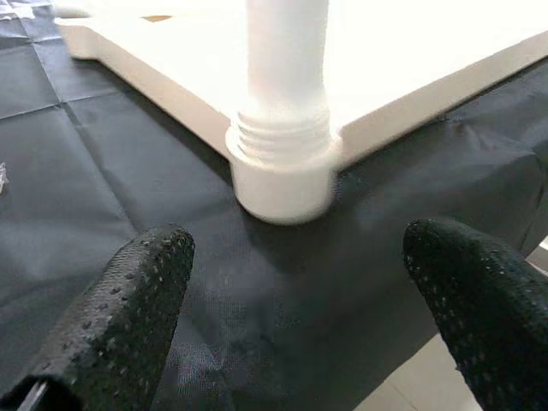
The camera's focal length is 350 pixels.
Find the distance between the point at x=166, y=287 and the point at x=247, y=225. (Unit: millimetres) approx. 95 millimetres
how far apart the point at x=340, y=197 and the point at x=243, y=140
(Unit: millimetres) approx. 66 millimetres
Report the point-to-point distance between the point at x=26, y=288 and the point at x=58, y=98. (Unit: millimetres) approx. 199 millimetres
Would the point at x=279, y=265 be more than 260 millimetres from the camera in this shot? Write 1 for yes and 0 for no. 0
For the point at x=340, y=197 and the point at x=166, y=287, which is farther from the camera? the point at x=340, y=197
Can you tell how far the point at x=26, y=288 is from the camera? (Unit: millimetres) approx. 146 millimetres
